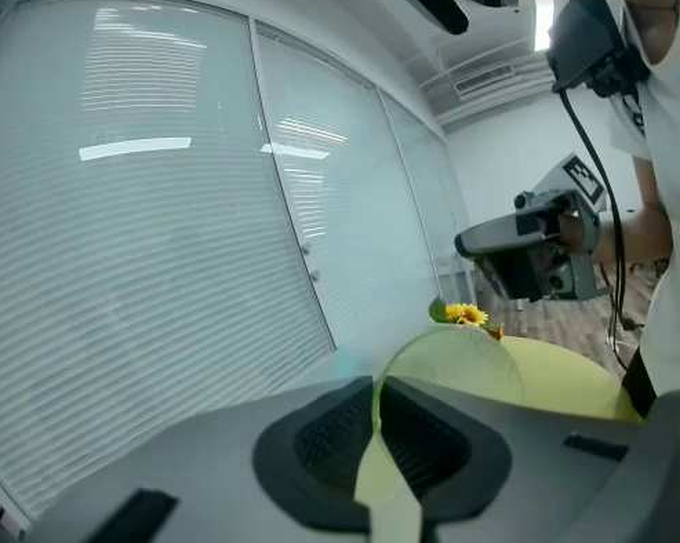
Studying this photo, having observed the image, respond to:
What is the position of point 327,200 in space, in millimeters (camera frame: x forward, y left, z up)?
(780, 51, 271)

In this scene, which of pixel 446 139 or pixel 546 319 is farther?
pixel 446 139

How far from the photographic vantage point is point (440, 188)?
1.887 metres

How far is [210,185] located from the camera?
0.482 m

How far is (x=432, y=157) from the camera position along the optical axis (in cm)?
187.0

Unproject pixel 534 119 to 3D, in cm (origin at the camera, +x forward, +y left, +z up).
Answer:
(177.6, -264.6, 223.6)

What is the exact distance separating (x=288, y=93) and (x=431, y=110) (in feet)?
8.903

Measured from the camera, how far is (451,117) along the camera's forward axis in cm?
235.2

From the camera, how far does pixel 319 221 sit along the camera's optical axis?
0.738 m

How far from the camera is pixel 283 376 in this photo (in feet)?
1.821

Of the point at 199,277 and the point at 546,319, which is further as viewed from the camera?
the point at 546,319

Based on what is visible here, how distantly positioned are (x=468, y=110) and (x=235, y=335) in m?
3.616

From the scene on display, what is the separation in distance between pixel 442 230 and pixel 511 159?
1987 mm

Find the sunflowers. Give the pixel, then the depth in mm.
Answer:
(466, 316), 496 mm

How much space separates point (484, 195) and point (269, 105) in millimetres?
3051

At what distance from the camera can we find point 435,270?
57.21 inches

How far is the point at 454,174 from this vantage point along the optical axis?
250.7 centimetres

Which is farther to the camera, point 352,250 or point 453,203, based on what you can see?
point 453,203
